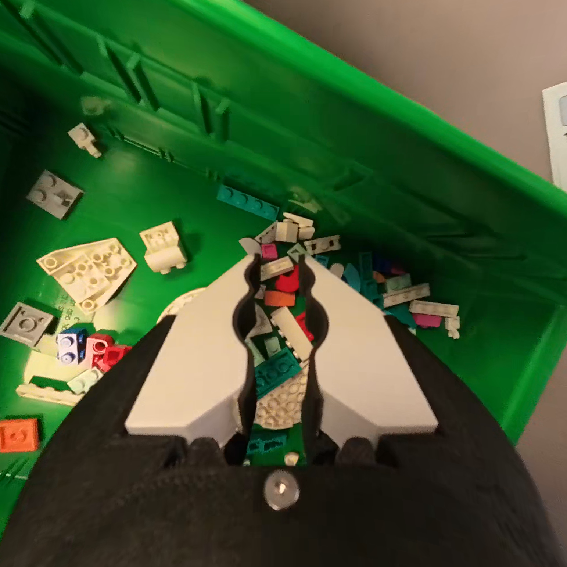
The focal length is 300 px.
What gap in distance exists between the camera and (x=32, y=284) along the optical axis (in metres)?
0.142

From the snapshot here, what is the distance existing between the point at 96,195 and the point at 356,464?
0.505 feet

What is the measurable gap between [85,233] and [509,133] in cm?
24.6

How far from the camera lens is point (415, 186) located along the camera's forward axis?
8.7 cm

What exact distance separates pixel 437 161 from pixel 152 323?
0.144 meters

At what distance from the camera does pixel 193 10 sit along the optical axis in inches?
2.11

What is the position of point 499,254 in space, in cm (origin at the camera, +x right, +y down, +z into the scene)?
(8.4, -1.1, 11.5)

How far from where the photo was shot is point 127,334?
0.505 feet

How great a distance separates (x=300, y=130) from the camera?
0.080 meters

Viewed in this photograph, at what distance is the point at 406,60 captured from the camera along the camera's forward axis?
163 millimetres

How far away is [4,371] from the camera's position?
0.146 metres

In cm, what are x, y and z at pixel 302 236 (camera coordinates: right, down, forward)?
(1.0, -2.5, 16.1)

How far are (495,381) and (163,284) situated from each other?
187mm

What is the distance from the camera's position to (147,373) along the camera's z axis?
75mm

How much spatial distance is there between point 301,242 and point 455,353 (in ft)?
0.404

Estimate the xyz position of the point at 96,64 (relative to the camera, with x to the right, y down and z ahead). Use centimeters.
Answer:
(-5.2, -6.1, 8.4)

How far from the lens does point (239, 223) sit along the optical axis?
0.157 metres

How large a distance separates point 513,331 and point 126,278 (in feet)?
0.680
